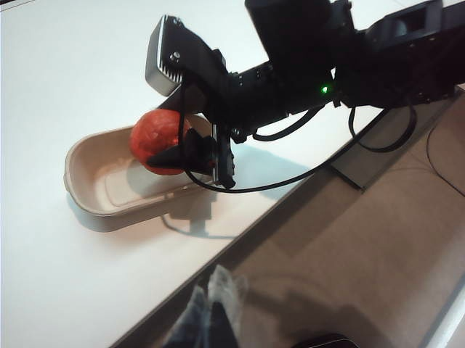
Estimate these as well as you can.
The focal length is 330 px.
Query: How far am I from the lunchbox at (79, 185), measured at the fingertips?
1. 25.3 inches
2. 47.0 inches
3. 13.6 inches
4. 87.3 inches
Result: 3
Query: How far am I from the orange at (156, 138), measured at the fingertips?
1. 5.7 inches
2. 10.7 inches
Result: 2
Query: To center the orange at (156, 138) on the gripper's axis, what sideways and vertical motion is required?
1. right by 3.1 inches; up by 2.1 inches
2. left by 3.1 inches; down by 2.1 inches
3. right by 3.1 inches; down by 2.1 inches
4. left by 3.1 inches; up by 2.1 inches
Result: 2
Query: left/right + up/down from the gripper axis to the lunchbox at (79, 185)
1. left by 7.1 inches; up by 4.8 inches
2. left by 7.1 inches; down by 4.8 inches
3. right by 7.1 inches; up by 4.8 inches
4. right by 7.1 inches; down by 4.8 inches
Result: 2
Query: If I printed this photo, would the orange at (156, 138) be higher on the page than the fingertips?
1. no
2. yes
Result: 2
